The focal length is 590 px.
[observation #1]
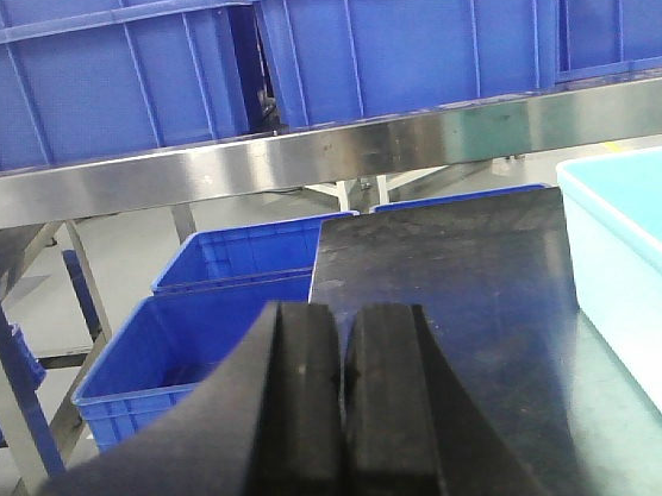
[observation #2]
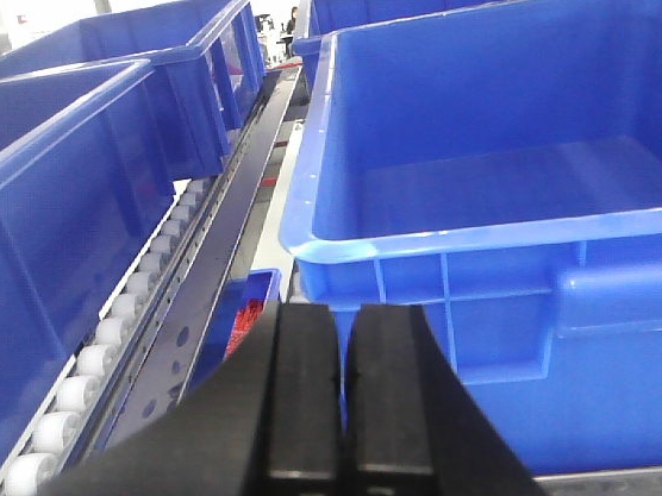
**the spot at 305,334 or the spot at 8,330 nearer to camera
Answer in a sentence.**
Measured from the camera, the closer of the spot at 305,334 and the spot at 8,330 is the spot at 305,334.

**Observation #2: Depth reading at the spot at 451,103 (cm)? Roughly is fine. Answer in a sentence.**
Measured from the camera, the spot at 451,103 is 62cm away.

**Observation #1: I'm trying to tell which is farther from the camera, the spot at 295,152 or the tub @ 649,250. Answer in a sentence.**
Seen from the camera, of the spot at 295,152 and the tub @ 649,250 the further one is the spot at 295,152.

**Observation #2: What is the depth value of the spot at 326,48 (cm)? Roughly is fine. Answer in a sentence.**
The camera is separated from the spot at 326,48 by 55cm.

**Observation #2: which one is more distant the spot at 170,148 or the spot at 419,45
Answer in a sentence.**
Checking the spot at 170,148 against the spot at 419,45, the farther from the camera turns out to be the spot at 170,148.

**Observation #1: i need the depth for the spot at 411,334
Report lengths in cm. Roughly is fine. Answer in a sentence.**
Looking through the camera, the spot at 411,334 is about 10cm away.

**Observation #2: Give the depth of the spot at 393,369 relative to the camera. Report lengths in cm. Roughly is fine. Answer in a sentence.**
Relative to the camera, the spot at 393,369 sits at a depth of 10cm.

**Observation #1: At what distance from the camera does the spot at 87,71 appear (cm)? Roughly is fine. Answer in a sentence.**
The camera sees the spot at 87,71 at a depth of 65cm.

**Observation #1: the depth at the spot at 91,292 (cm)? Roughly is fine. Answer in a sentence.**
From the lens, the spot at 91,292 is about 147cm away.

